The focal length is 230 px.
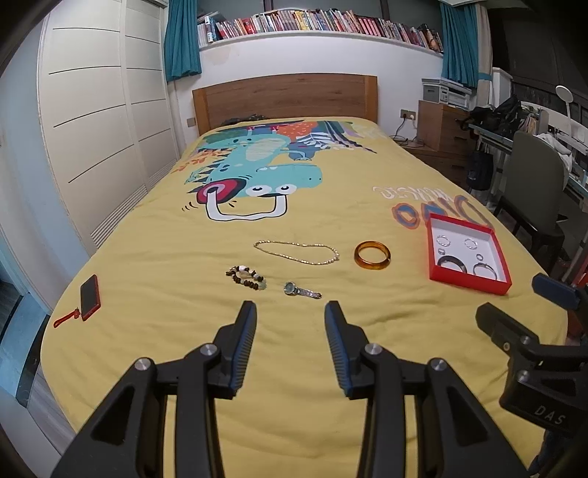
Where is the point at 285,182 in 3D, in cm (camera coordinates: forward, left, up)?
(75.4, 1.9, 22.6)

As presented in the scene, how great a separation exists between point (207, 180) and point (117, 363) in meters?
0.761

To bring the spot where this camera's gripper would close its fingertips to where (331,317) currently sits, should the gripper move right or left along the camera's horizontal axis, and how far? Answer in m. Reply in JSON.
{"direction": "right", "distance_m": 0.020}

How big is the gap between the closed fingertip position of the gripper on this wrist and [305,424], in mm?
209

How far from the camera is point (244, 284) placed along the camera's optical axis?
41.3 cm

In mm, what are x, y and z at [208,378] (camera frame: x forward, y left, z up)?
(66, 29, -46)

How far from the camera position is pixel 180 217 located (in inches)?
25.45

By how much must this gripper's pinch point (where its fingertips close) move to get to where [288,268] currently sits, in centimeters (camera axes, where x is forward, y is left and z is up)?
(30.9, 0.5, -0.6)

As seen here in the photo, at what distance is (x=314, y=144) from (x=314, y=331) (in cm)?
111.5

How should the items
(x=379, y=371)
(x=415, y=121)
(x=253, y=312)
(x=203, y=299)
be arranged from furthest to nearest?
(x=415, y=121), (x=203, y=299), (x=253, y=312), (x=379, y=371)

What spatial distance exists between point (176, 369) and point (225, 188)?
0.757 meters

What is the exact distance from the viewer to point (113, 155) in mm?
927

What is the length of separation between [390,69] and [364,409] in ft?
7.342

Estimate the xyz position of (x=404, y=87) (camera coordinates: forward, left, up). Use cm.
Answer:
(145.6, -101.9, 144.4)

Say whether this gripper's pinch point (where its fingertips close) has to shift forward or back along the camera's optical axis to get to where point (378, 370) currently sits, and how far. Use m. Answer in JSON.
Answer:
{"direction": "back", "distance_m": 0.064}

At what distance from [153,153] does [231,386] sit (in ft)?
6.006

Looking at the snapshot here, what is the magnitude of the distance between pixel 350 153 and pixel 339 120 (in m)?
0.593

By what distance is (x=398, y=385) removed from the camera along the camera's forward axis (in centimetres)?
5.8

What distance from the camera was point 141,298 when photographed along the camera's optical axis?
1.313ft

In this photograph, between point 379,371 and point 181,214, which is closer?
point 379,371

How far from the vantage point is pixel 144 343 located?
0.317 meters

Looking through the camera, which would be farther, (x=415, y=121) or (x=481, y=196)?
(x=415, y=121)

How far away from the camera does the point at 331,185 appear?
712mm

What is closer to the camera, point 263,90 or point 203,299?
point 203,299

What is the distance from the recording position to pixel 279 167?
893 millimetres

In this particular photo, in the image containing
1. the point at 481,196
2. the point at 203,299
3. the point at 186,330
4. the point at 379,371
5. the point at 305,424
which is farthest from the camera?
the point at 481,196

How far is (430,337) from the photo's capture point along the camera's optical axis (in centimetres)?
28.7
